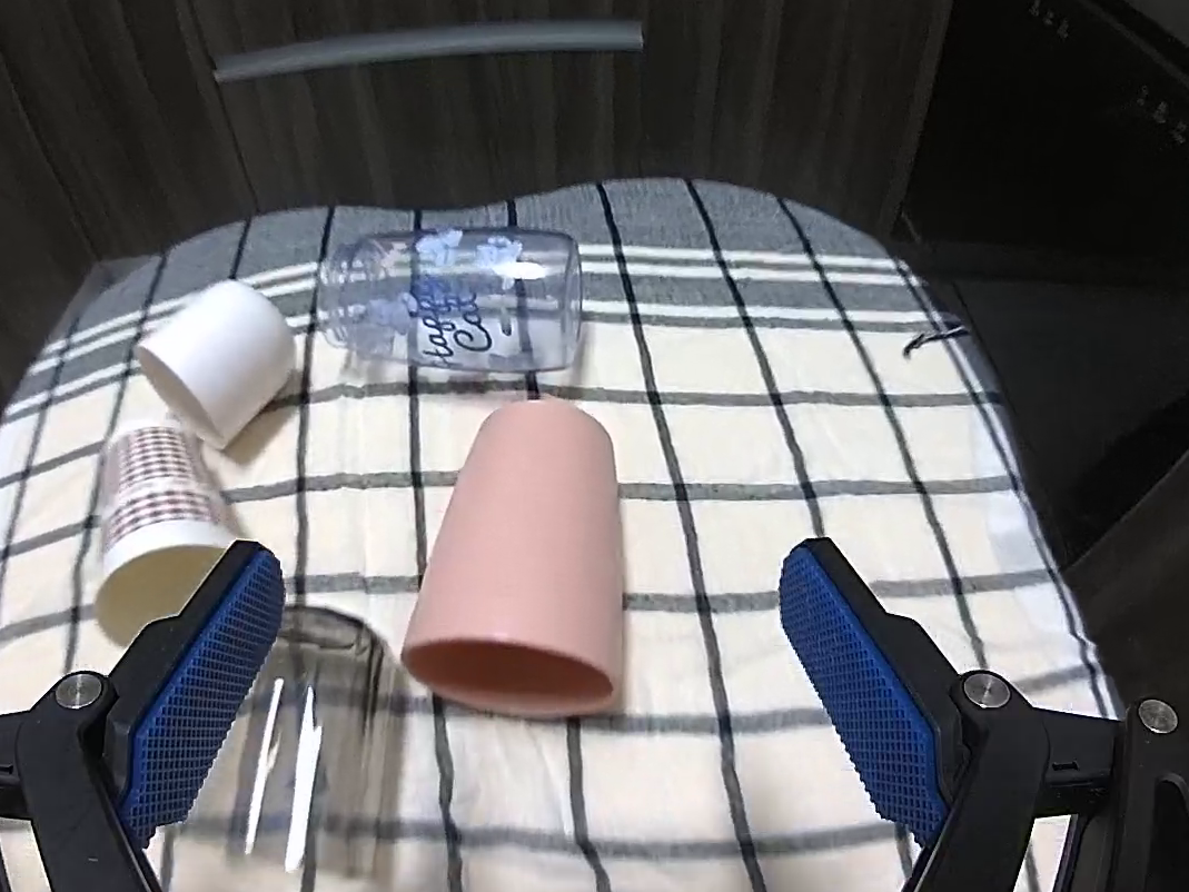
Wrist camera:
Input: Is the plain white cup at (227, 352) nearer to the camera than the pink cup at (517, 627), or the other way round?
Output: pink cup
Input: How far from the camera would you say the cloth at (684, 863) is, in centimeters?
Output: 19.5
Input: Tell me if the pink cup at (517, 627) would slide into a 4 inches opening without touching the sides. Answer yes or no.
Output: yes
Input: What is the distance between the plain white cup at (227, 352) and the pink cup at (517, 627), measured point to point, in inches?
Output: 7.8
